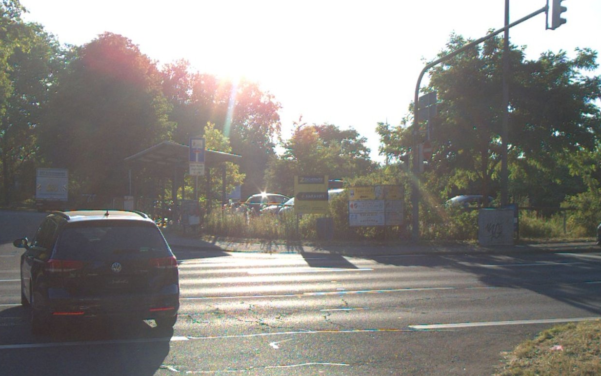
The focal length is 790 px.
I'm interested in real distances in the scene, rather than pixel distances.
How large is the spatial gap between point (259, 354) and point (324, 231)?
18.5m

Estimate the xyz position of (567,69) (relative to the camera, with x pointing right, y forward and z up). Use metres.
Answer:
(9.02, 27.38, 3.84)

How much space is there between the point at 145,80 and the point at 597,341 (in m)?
58.0

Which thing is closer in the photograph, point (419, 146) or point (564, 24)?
point (564, 24)

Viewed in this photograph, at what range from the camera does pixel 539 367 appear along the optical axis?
7.66 metres

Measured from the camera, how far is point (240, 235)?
94.3ft

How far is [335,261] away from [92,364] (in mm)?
13810

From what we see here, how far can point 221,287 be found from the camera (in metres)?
15.2

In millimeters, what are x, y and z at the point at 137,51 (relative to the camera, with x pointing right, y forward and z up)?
(-15307, 73623, 12267)

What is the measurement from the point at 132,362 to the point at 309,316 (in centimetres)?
385

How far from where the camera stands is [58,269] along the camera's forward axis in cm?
851

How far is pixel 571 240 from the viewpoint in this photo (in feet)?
91.1

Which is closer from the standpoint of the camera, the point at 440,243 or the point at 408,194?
the point at 440,243

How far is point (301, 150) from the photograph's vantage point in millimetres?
78111

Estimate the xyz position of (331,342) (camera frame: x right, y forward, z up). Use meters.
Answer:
(0.37, 9.37, -1.75)

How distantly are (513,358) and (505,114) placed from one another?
62.6 feet

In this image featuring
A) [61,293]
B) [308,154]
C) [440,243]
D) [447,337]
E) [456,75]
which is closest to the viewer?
[61,293]

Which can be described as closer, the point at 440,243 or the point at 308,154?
the point at 440,243

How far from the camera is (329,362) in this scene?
8.12 m

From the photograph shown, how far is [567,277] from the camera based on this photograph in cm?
1753

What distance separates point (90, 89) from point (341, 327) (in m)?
55.5

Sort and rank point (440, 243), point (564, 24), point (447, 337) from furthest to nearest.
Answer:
1. point (440, 243)
2. point (564, 24)
3. point (447, 337)

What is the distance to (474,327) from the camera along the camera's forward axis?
1063cm
